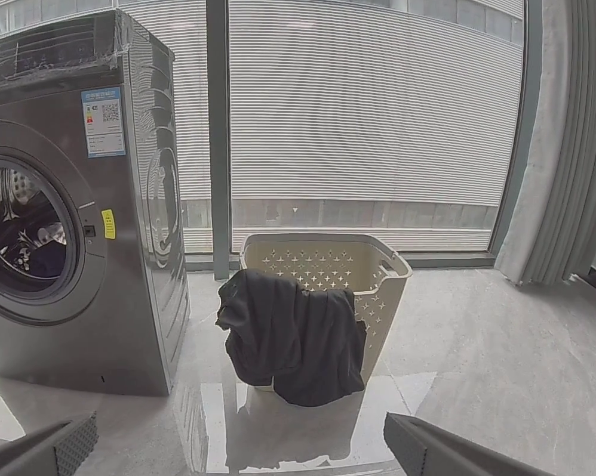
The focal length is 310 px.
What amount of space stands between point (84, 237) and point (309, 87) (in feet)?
3.456

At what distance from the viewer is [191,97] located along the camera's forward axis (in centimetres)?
108.7

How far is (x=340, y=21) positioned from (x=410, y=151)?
2.093 feet

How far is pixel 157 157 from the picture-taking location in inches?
24.02

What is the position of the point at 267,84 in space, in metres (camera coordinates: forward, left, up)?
(1.182, 0.104, 0.619)

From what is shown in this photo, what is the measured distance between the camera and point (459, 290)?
1375 mm

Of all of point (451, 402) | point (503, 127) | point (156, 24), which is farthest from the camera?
point (503, 127)

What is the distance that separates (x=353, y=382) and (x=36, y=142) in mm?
795

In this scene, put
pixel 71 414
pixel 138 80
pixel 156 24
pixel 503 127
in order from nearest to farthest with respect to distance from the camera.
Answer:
pixel 138 80 < pixel 71 414 < pixel 156 24 < pixel 503 127

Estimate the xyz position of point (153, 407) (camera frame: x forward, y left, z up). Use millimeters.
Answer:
(652, 349, -428)

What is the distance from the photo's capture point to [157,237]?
0.603m

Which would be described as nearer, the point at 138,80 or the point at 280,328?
the point at 138,80

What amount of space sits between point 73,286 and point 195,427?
43.3 centimetres

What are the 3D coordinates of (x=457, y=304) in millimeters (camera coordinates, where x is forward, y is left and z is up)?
(1264, -686, -269)

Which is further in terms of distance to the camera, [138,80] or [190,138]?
[190,138]

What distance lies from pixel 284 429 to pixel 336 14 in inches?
56.87

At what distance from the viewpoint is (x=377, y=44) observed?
3.939ft

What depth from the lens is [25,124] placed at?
385mm

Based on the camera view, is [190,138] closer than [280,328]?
No

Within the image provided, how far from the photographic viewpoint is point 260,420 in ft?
2.214

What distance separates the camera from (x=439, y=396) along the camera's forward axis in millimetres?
793

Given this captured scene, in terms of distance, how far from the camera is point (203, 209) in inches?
50.60

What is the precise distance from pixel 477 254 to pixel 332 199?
3.031 ft
